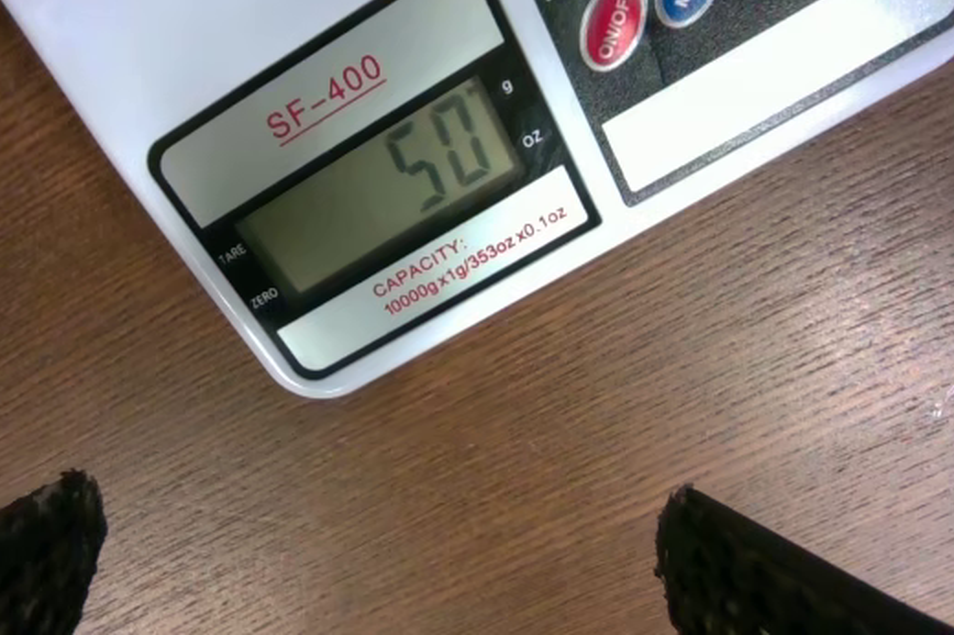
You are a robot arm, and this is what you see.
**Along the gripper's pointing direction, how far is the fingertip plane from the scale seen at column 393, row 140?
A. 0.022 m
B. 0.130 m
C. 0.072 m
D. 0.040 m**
D.

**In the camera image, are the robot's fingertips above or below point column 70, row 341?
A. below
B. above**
A.

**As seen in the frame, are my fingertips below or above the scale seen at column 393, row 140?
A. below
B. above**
A.

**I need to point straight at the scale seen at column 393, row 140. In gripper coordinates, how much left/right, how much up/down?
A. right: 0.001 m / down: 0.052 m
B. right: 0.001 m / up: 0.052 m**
B.

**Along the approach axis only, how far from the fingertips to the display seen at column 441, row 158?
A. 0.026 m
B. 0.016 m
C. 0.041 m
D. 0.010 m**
C.

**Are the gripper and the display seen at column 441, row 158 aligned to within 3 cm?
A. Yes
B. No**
B.

